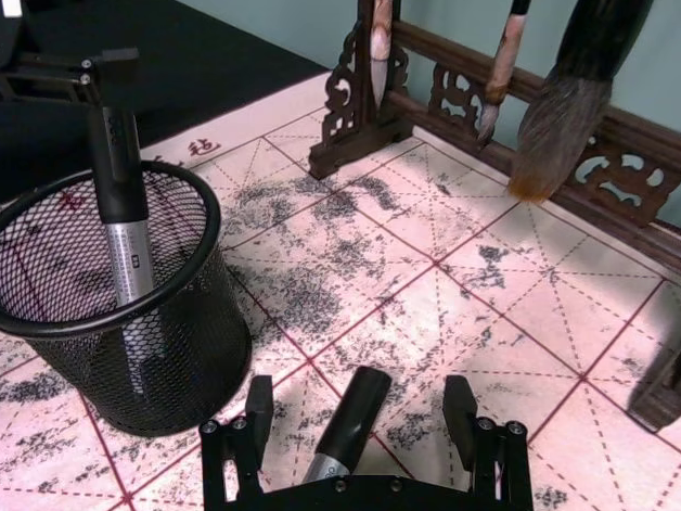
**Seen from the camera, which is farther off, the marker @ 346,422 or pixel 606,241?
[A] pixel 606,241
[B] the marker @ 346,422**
[A] pixel 606,241

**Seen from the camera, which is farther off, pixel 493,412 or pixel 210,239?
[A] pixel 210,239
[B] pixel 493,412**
[B] pixel 493,412

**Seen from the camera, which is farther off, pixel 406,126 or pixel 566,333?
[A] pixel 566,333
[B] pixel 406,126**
[B] pixel 406,126

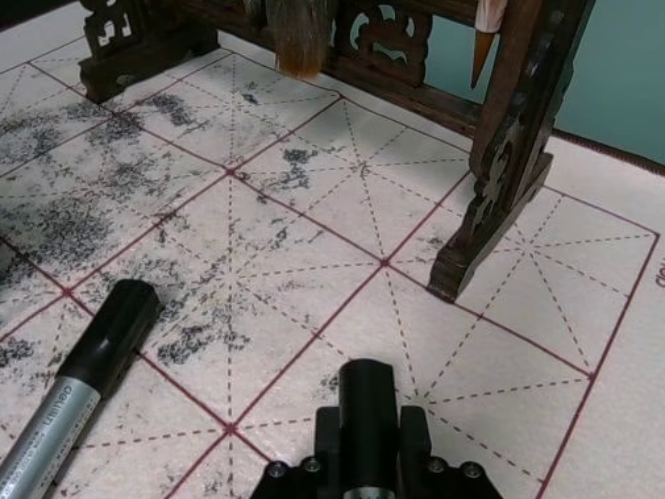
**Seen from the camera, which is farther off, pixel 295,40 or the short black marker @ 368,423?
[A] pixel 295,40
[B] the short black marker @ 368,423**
[A] pixel 295,40

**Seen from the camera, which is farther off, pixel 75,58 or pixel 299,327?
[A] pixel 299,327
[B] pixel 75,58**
[B] pixel 75,58

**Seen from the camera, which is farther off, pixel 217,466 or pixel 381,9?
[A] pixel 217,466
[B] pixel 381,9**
[B] pixel 381,9

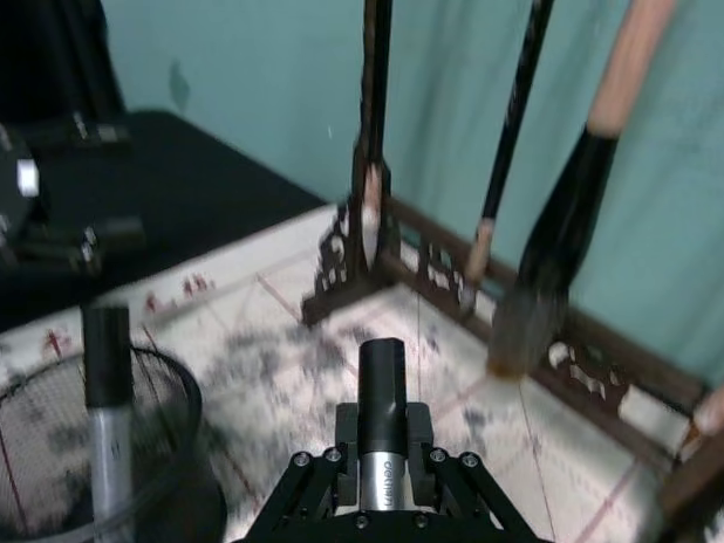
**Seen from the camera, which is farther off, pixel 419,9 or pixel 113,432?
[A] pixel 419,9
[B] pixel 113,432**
[A] pixel 419,9

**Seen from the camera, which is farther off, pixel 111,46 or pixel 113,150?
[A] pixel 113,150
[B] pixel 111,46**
[B] pixel 111,46

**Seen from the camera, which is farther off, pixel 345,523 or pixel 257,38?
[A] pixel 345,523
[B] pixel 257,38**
[B] pixel 257,38

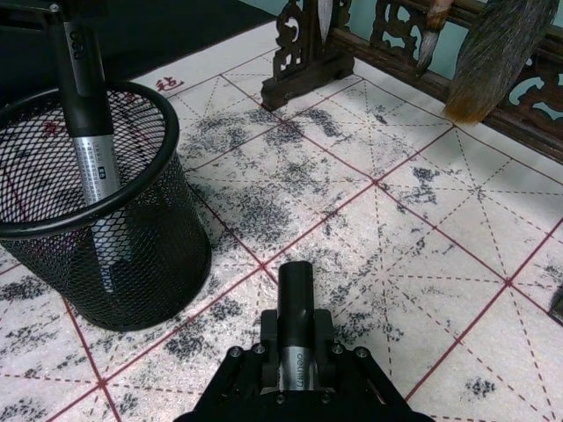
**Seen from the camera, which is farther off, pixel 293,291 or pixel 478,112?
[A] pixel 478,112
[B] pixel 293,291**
[A] pixel 478,112

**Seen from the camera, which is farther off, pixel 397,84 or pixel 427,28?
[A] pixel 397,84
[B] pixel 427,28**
[A] pixel 397,84

